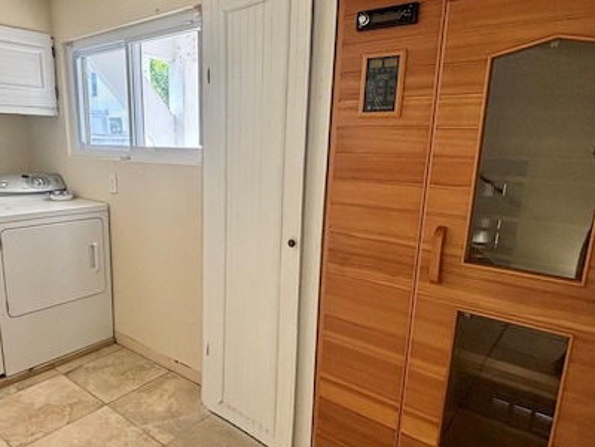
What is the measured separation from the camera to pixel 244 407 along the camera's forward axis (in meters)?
2.06

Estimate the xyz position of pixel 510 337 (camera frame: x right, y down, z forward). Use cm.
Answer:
(67, 37, 146)

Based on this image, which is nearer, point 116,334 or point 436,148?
point 436,148

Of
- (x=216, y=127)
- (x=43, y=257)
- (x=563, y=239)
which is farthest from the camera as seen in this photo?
(x=43, y=257)

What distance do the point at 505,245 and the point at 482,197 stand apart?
168 millimetres

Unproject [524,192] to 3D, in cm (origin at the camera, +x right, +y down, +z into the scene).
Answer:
(69, -9, 144)

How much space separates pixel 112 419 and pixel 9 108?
79.3 inches

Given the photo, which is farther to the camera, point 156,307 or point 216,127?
point 156,307

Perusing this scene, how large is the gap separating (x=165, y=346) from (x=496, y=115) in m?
2.16

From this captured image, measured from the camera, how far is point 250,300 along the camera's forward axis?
1959 mm

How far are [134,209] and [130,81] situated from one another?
77 cm

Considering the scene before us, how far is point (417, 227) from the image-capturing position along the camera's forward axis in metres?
1.52

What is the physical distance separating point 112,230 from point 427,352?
209cm

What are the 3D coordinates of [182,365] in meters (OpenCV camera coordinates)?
(-0.73, 0.89, 2.53)

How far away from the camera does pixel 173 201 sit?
7.73ft

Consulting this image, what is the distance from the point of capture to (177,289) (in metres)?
2.45

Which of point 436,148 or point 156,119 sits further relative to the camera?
point 156,119

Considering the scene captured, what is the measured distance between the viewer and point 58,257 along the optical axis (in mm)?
2436

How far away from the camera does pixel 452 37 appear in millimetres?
1406

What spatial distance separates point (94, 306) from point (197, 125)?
1426 millimetres

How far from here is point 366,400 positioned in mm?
1704

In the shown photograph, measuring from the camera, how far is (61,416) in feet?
6.74

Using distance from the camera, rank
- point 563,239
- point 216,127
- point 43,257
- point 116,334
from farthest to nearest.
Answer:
point 116,334 → point 43,257 → point 216,127 → point 563,239
